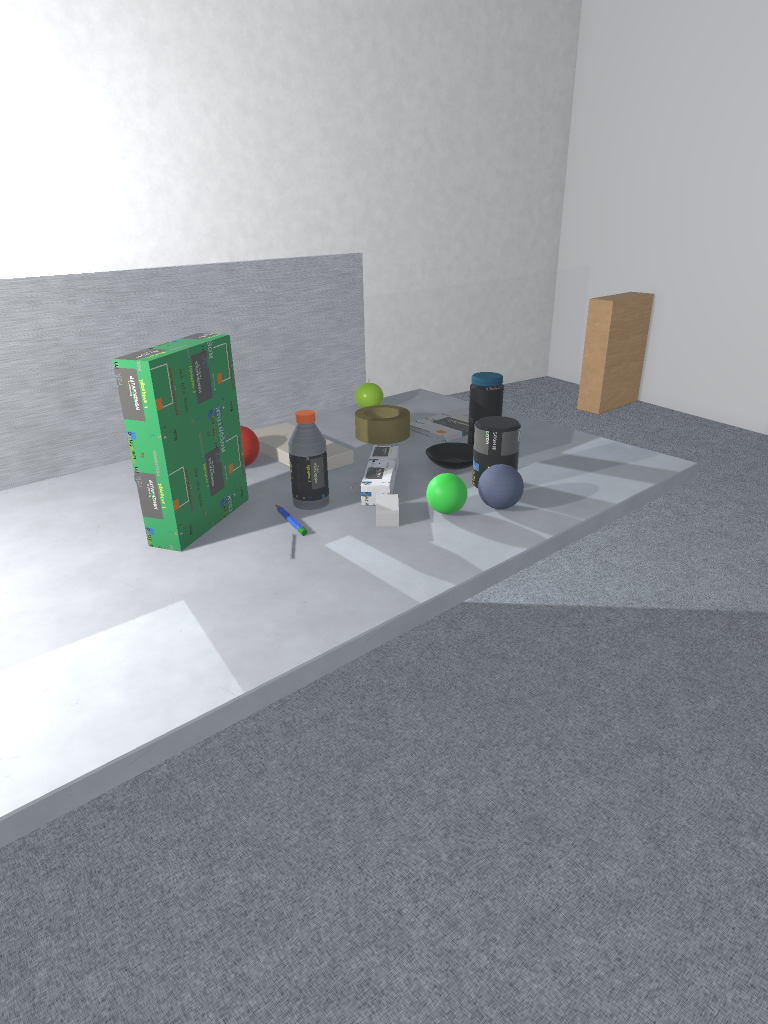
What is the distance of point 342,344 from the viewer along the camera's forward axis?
1762 millimetres

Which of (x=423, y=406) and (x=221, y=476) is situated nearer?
(x=221, y=476)

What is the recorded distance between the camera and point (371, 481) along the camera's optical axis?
102.3 centimetres

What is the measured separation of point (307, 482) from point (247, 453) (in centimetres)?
20.6

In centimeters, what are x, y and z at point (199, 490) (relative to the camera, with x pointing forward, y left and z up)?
(91.9, 26.2, 3.1)

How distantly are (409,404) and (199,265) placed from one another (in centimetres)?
56.4

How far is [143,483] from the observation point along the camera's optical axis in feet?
2.847

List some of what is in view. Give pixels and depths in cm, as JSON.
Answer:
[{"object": "can", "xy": [495, 444], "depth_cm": 102.4}, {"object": "book", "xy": [443, 425], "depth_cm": 135.4}]

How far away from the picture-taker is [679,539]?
2536 mm

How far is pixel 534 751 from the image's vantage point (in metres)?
1.569

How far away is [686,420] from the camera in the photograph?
3.900 meters

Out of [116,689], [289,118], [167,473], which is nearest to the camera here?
[116,689]

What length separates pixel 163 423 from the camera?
826 millimetres

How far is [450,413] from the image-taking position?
4.694ft

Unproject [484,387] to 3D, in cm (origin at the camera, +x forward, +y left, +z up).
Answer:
(118.8, -18.4, 22.8)

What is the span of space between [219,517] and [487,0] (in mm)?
4026

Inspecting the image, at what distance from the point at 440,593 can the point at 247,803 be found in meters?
0.934

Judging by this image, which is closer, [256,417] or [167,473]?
[167,473]
